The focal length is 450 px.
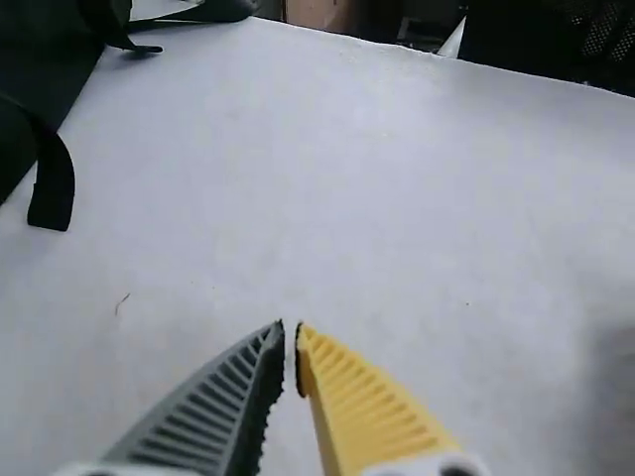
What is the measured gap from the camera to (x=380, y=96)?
1.213ft

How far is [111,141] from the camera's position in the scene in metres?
0.317

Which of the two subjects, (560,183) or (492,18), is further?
(492,18)

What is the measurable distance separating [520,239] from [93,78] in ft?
1.142

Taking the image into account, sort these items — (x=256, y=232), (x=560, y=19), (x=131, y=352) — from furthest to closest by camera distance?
(x=560, y=19), (x=256, y=232), (x=131, y=352)

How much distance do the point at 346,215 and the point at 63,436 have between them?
0.599ft

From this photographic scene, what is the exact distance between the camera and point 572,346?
0.225 m

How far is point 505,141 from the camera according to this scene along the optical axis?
0.336 meters

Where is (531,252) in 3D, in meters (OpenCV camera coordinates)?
(0.126, 0.009, 0.265)

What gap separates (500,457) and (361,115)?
0.252m

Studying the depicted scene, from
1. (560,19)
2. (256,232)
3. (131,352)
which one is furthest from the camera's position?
(560,19)

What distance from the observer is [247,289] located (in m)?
0.240

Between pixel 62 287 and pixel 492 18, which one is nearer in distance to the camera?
pixel 62 287

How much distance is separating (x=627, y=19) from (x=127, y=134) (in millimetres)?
478

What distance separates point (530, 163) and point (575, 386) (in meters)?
0.167

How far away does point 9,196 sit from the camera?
0.276 meters

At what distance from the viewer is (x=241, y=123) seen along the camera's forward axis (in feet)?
1.110

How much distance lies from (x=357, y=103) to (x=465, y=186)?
11.7 centimetres

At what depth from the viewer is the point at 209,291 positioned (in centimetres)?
23.8

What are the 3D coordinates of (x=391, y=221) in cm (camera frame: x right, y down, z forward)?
(4.5, -0.9, 27.7)

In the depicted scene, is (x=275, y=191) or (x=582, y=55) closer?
(x=275, y=191)

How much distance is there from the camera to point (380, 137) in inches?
13.13

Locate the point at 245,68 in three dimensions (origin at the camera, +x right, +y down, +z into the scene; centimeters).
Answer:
(-6.4, -14.6, 39.1)
